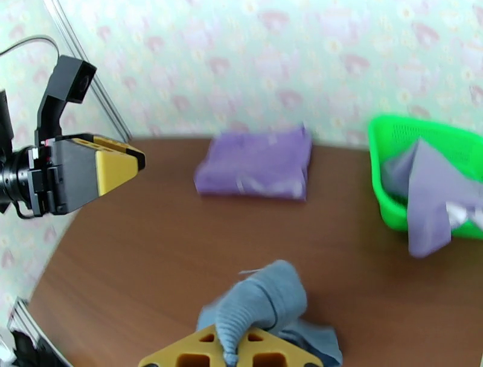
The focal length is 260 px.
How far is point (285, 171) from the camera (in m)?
0.503
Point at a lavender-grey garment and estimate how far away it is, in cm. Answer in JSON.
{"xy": [265, 163], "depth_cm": 52.4}
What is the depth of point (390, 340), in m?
0.289
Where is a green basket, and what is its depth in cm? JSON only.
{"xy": [393, 134], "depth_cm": 46.6}
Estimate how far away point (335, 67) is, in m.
0.454
